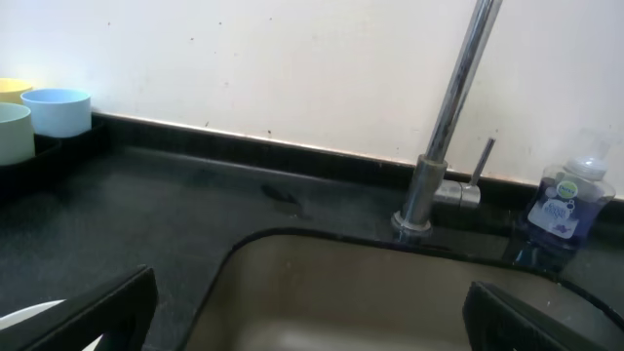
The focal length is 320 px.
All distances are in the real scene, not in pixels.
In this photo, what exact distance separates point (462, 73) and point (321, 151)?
0.22 m

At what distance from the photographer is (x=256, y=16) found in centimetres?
42.6

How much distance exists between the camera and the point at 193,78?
18.48 inches

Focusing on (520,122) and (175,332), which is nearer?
(175,332)

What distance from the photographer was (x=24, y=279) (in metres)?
0.28

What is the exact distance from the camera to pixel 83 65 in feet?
1.55

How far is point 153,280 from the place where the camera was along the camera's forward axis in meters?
0.10

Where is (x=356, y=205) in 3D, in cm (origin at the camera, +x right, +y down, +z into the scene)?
(6.5, 3.8, 45.4)

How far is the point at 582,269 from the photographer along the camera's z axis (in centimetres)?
39.7

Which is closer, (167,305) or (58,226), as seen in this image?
(167,305)

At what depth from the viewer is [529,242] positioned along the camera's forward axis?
0.44m

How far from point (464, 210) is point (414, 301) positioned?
0.15m

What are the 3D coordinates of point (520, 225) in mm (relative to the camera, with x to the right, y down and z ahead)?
(307, 69, 464)

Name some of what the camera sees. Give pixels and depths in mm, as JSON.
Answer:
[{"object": "faucet", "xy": [444, 126], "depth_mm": 373}, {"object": "blue soap bottle", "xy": [568, 206], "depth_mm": 412}]

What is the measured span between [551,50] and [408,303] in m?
0.38

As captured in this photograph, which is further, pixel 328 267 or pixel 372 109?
pixel 372 109

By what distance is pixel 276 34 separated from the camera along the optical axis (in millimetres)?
435

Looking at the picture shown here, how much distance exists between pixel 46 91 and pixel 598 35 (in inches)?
29.51
